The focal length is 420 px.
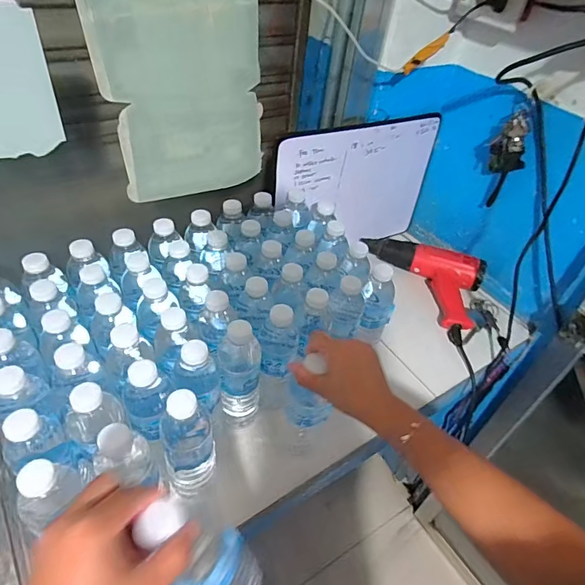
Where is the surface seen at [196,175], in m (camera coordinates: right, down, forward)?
(-0.157, -0.192, 0.693)

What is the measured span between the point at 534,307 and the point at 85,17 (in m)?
0.878

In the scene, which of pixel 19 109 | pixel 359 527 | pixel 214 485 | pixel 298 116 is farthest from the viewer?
pixel 359 527

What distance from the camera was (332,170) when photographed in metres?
0.822

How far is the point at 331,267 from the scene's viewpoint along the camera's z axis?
25.51 inches

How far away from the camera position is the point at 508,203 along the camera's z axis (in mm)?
823

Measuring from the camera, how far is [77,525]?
0.822 ft

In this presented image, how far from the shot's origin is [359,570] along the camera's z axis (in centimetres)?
123.2

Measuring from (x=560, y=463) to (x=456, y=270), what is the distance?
1145mm

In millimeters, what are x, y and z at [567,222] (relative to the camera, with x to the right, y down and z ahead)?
(479, -122, 735)

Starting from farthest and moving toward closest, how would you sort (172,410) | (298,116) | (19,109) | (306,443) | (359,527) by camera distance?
(359,527)
(298,116)
(306,443)
(19,109)
(172,410)

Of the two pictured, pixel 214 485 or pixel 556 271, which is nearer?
pixel 214 485

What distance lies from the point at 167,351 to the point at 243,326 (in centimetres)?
11.3

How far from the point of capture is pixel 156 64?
1.845ft

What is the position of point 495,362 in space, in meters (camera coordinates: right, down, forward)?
(0.388, 0.133, 0.809)

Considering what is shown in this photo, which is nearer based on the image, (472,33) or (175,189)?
(175,189)

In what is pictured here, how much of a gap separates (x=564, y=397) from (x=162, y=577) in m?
1.920

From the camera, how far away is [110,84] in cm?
54.4

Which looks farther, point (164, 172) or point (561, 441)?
point (561, 441)

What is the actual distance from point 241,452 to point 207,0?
61.7cm

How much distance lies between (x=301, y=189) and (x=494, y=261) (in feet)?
1.460

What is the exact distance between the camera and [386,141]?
0.836 m

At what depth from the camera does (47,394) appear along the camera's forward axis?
1.658 ft
